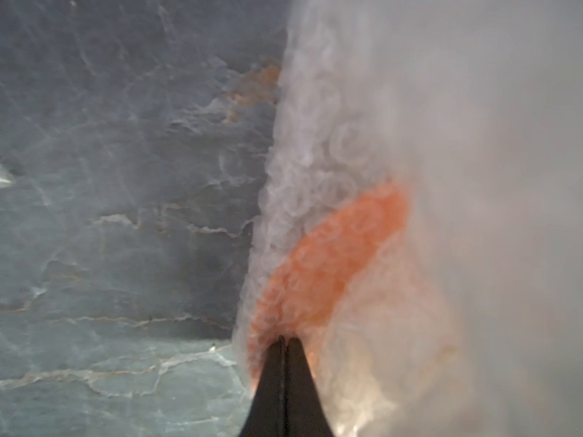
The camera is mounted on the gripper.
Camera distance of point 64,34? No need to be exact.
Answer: Roughly 63 mm.
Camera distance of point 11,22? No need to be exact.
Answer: Roughly 61 mm.
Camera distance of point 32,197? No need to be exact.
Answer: Roughly 75 mm.
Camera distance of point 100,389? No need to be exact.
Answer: Roughly 104 mm.
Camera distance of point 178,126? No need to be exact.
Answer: Roughly 74 mm.
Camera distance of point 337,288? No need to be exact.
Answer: Roughly 96 mm.
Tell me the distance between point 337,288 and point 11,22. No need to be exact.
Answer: Close to 125 mm.
